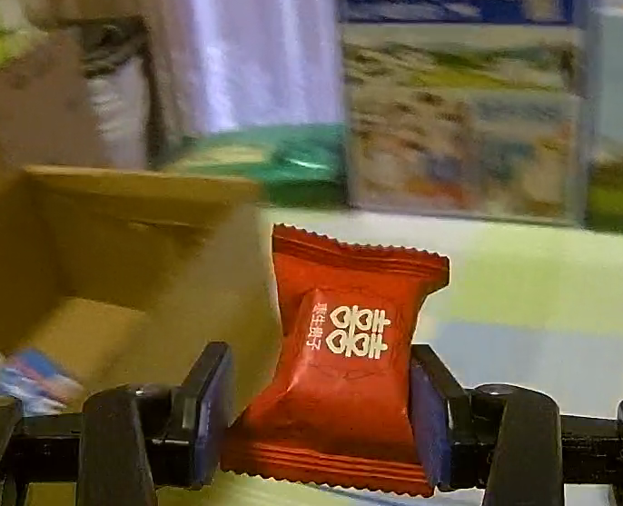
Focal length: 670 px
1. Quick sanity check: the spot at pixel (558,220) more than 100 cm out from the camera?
No.
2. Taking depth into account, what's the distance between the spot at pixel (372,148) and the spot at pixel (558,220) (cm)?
Approx. 18.6 cm.
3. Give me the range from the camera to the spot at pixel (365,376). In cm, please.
Approx. 13.4 cm.
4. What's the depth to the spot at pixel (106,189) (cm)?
Approx. 50.2 cm.
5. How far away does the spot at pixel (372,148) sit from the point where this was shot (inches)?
Approx. 24.8 in.
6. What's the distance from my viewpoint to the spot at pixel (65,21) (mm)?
Approx. 1780 mm.
